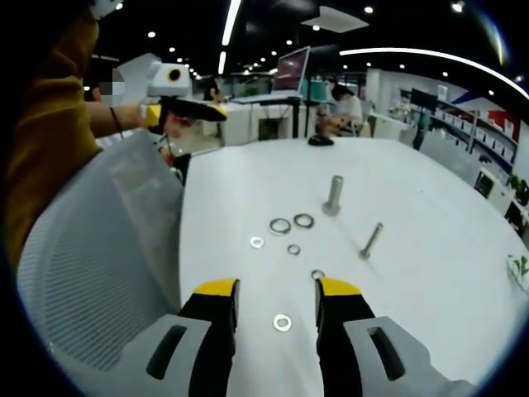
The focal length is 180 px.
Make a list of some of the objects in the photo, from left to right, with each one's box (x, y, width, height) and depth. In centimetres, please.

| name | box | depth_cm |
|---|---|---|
| silver metal washer | [250, 237, 14, 12] | 24.1 |
| silver metal washer | [269, 218, 23, 17] | 26.7 |
| computer monitor | [272, 47, 38, 46] | 68.3 |
| silver metal washer | [274, 313, 18, 19] | 14.9 |
| silver metal washer | [288, 244, 13, 12] | 23.0 |
| silver metal washer | [293, 213, 22, 16] | 27.7 |
| black computer mouse | [308, 135, 27, 11] | 58.5 |
| silver metal washer | [311, 270, 14, 10] | 19.6 |
| silver metal bolt | [322, 175, 22, 42] | 28.2 |
| silver metal bolt | [360, 222, 24, 38] | 20.9 |

